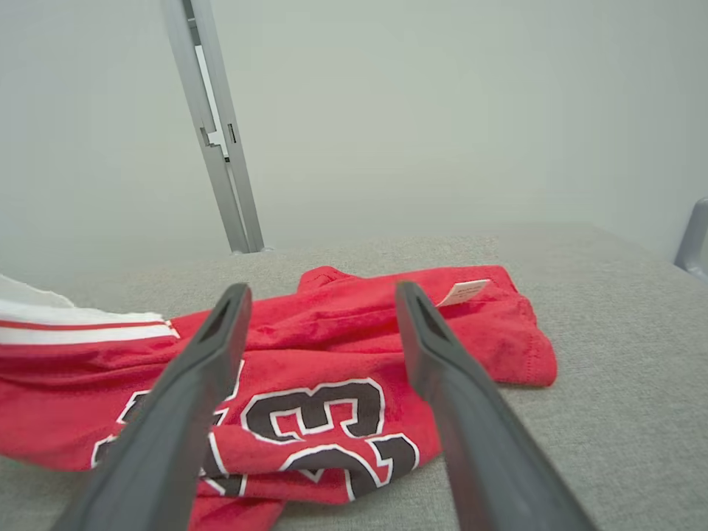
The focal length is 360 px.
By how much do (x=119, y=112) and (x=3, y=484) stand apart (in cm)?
65.2

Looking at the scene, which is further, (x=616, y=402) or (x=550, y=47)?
(x=550, y=47)

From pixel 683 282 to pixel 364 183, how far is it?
1.672 ft

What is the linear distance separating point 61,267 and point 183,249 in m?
0.305

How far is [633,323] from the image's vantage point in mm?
308

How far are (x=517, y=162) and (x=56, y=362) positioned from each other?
0.794 meters

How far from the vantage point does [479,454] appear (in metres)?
0.065

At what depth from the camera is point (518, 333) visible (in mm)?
253

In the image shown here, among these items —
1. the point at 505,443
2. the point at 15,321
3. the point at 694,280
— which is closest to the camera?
the point at 505,443

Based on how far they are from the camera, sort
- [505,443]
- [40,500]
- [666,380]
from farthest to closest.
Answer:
[666,380], [40,500], [505,443]

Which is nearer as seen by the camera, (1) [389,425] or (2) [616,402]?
(1) [389,425]

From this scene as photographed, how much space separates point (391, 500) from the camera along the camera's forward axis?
197mm

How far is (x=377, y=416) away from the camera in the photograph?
220 mm

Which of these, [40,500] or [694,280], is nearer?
[40,500]

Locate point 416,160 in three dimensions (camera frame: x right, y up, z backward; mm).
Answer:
(122, 207, -736)

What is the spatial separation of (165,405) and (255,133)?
0.693 metres

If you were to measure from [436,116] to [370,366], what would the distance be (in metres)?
0.600

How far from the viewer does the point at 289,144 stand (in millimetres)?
696

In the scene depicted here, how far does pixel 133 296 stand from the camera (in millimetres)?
392

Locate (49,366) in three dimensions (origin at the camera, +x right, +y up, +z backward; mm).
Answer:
(-169, -57, -182)

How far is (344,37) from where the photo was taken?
0.620 m

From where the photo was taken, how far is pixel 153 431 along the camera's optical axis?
0.060 metres

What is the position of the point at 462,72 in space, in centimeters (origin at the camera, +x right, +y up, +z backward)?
(19.1, 34.3, -66.7)
